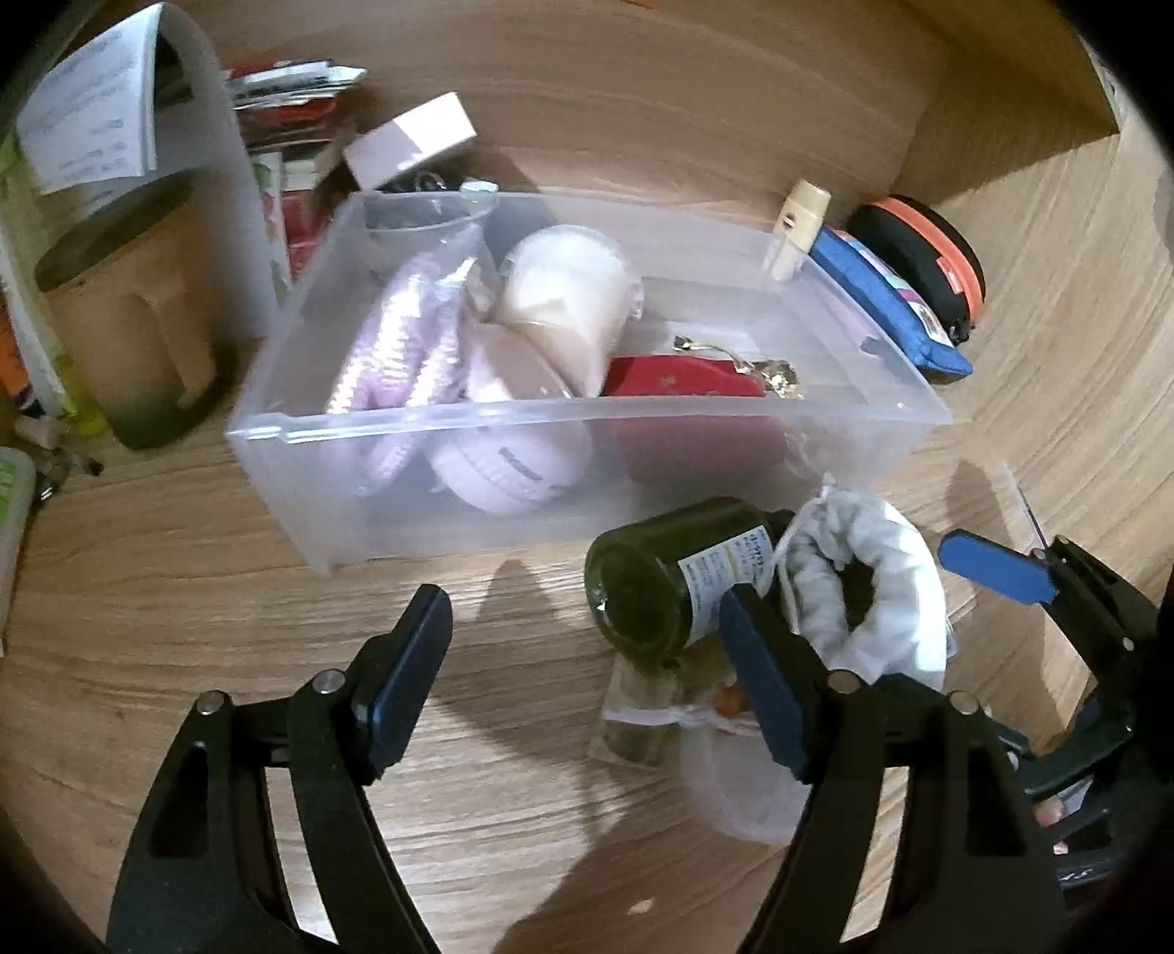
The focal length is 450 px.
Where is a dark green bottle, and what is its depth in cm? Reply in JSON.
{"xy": [658, 577], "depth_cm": 11.6}
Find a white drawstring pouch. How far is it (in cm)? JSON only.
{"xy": [748, 796], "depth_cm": 9.4}
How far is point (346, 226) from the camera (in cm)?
14.9
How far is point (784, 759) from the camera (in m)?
0.064
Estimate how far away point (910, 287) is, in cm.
29.9
